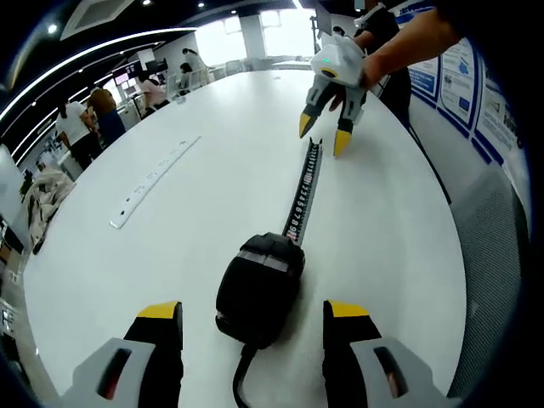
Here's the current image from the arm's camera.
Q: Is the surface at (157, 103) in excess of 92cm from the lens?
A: yes
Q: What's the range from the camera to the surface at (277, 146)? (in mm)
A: 333mm
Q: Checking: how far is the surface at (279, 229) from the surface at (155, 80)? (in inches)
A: 132.8in
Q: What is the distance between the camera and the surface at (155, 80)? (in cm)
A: 197.4cm
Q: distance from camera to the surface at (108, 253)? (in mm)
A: 216mm
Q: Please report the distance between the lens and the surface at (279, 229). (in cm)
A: 21.4cm
